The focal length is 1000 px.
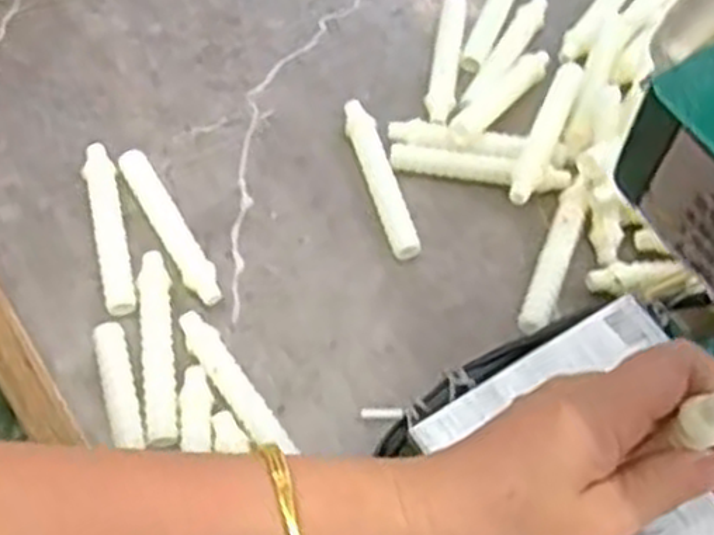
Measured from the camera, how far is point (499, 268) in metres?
0.503

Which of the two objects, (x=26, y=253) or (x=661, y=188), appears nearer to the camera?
(x=661, y=188)

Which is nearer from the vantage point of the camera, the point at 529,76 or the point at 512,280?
the point at 512,280

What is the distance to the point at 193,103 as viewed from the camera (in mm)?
539

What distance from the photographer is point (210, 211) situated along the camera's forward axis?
51.0 centimetres

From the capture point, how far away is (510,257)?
1.660ft

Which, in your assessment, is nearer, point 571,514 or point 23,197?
point 571,514

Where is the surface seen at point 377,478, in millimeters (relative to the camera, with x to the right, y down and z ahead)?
(7, 72, 340)

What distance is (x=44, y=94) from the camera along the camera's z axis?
534 mm

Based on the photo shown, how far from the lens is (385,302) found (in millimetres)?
488

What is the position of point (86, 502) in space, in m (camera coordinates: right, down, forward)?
(-0.085, 0.073, 0.311)

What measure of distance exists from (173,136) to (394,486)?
0.264 metres

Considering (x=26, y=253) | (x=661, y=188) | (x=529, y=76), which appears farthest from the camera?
(x=529, y=76)

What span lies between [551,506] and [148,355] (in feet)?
0.683

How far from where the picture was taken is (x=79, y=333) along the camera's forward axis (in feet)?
1.517

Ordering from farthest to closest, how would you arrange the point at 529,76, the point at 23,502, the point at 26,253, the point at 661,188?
the point at 529,76 > the point at 26,253 > the point at 23,502 > the point at 661,188

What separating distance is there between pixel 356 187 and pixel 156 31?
153 millimetres

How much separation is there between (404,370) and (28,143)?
22.9 cm

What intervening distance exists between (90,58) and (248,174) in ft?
0.383

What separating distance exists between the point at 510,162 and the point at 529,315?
0.280 feet

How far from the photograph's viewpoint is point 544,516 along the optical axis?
0.323 m

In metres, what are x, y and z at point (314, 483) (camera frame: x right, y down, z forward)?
(-0.014, 0.073, 0.337)

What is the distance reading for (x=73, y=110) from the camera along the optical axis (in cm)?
53.0
